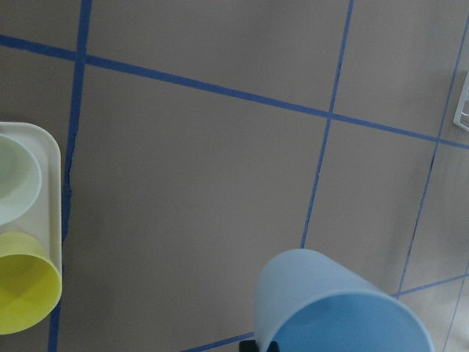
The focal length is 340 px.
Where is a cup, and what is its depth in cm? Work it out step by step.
Location: (30, 278)
Opposite edges: (30, 235), (30, 326)
Apparent span = 326 - 235 = 91 px
Real span ≈ 8.8 cm
Depth = focal length × real span / apparent span = 340 × 8.8 / 91 = 32.9 cm
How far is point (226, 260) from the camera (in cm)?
52.9
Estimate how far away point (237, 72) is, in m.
0.47
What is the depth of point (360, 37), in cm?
58.8
